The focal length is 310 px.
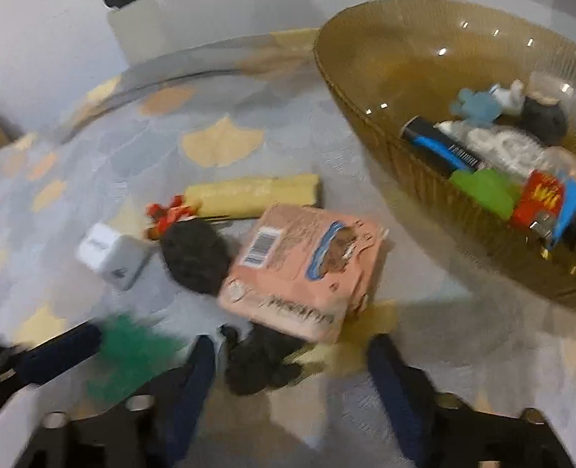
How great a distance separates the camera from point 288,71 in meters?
0.242

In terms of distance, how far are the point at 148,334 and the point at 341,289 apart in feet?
0.327

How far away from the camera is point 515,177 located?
0.138 metres

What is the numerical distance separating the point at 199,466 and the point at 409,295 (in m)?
0.120

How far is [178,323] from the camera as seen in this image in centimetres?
14.1

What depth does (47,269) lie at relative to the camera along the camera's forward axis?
0.596 feet

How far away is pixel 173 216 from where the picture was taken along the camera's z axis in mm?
151

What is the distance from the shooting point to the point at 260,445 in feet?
0.339

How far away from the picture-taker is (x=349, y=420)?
104 mm

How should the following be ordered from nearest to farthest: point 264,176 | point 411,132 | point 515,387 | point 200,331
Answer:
point 515,387 < point 200,331 < point 411,132 < point 264,176

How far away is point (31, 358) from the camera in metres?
0.096

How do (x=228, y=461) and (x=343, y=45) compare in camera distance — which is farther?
(x=343, y=45)

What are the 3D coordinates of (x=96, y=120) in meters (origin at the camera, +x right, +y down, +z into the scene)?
(-0.189, -0.117, 0.251)

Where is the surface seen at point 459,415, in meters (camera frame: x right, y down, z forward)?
(0.042, 0.044, 0.058)

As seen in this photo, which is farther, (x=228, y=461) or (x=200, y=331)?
(x=200, y=331)

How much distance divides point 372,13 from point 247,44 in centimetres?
11.4

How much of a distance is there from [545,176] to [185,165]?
219 millimetres

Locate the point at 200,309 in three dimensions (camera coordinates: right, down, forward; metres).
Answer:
(-0.042, 0.036, 0.143)

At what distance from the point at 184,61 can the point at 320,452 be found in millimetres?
285

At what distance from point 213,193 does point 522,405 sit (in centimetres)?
18.9

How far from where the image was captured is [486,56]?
0.544 feet

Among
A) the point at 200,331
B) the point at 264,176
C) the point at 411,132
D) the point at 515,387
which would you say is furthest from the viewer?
the point at 264,176

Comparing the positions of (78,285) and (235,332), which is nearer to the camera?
(235,332)
